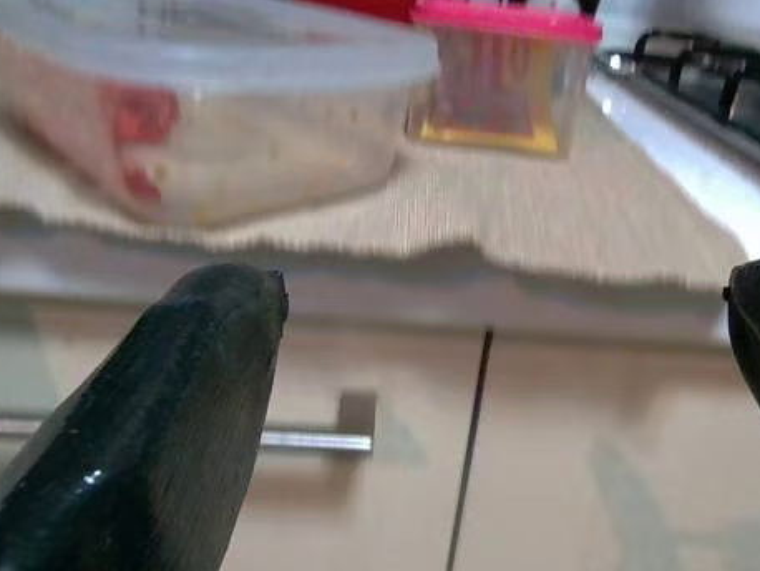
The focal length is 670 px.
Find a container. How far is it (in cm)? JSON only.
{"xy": [190, 90], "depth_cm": 20.0}
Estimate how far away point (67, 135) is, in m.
0.235
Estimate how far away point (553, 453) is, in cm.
29.4
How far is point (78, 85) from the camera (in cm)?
21.2
